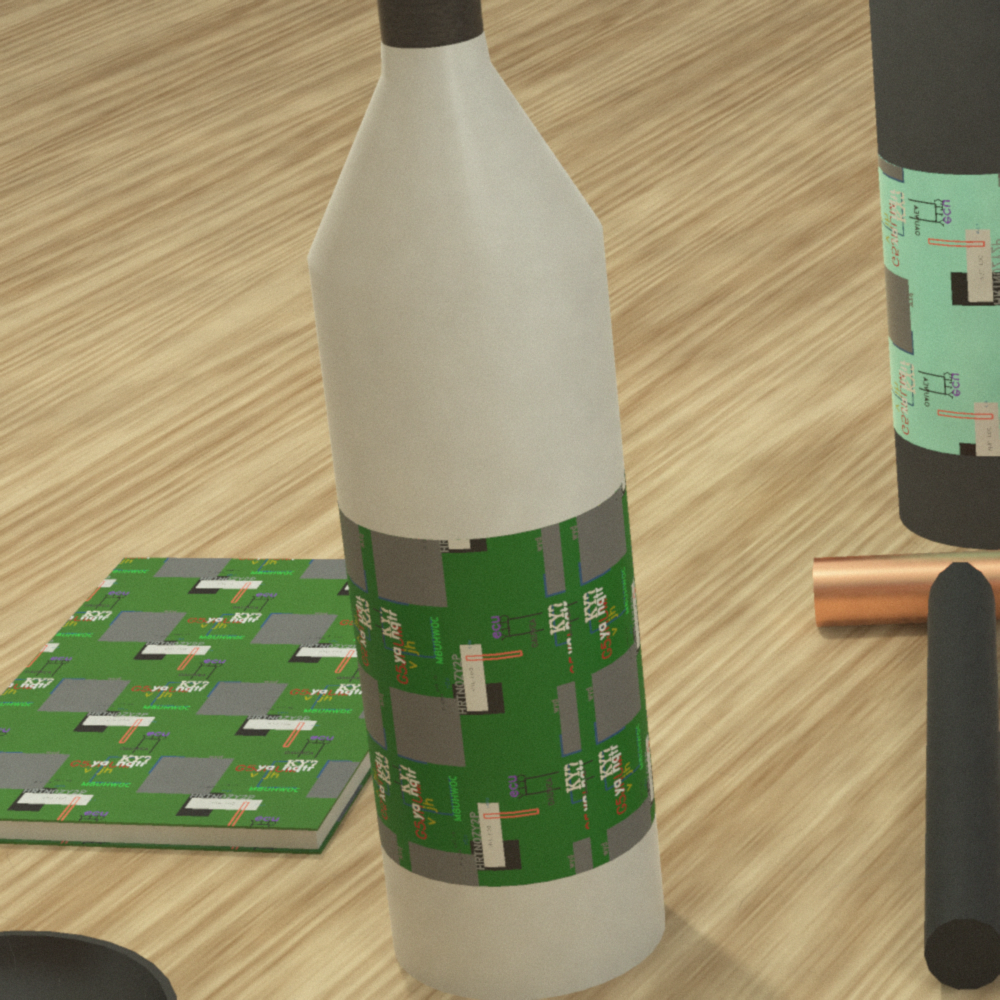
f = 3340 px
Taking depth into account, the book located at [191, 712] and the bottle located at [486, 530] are 0.9 ft apart.
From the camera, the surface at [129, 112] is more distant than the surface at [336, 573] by 2.5 ft.
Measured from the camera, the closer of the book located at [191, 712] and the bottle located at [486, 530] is the bottle.
